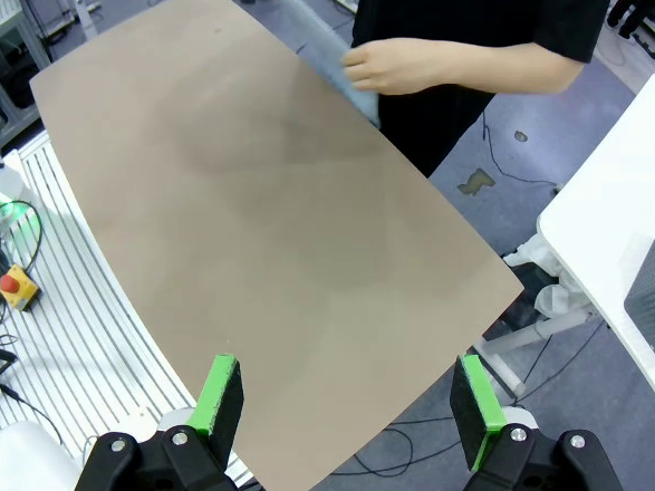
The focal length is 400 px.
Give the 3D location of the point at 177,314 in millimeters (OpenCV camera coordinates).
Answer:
(-257, 116, 655)

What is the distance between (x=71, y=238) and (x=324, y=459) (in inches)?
29.35

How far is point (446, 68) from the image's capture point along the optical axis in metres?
0.56

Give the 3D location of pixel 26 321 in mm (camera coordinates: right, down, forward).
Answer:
(-704, 169, 744)

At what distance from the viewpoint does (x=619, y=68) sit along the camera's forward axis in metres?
2.58

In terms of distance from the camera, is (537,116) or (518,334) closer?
(518,334)

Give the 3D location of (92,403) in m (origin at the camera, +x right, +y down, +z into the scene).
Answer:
(-0.495, 0.323, 0.699)

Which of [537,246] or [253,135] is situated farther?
[537,246]

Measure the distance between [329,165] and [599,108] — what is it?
8.401ft

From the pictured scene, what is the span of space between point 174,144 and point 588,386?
1924 millimetres

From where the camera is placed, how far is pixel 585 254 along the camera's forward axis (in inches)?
30.78

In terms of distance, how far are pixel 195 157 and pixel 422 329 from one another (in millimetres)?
546

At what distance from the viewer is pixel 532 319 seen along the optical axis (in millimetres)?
1454

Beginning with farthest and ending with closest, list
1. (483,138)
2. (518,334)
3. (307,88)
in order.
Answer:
(483,138) → (518,334) → (307,88)

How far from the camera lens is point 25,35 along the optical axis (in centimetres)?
134.3

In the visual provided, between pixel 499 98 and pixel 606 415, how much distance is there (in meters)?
1.84

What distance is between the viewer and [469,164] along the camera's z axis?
76.00 inches

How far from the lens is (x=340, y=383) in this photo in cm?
63.5

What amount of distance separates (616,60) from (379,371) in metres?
3.64

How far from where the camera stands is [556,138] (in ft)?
6.86

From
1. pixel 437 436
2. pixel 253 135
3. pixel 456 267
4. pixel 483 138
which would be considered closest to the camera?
pixel 456 267

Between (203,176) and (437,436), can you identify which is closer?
(203,176)

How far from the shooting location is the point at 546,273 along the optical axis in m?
1.27
